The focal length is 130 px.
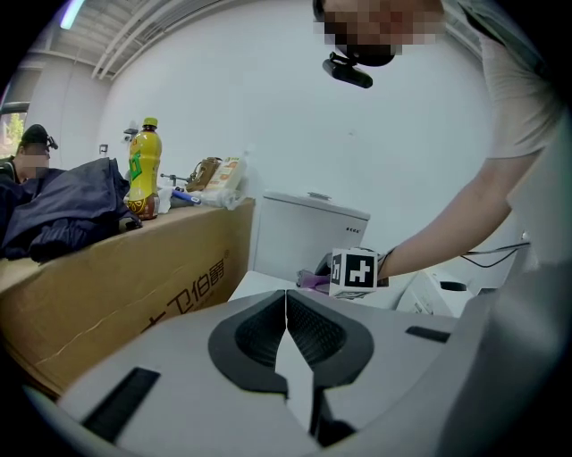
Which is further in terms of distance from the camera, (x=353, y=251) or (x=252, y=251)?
(x=252, y=251)

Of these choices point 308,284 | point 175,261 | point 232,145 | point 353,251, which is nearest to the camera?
point 353,251

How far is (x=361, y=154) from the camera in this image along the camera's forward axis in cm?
52.6

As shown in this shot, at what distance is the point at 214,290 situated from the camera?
0.424 metres

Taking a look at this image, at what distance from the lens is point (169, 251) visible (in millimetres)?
225

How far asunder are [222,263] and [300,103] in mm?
789

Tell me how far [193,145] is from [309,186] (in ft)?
2.364

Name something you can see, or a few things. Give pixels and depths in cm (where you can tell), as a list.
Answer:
- cloth (313, 280): 34.9 cm
- bottle (141, 178)

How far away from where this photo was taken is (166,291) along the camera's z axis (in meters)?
0.226

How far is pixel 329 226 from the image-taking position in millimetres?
408

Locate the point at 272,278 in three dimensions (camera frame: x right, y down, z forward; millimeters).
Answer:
(-45, 175, 438)

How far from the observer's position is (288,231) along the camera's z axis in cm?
43.9

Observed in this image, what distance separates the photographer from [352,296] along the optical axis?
21.4cm

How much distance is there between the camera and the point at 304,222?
42.0cm

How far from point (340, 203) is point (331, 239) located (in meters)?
0.258

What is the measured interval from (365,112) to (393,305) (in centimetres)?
112.9

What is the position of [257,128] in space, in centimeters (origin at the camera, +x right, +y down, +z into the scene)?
(-13.4, -47.9, 56.6)

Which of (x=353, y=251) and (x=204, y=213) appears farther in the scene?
(x=204, y=213)
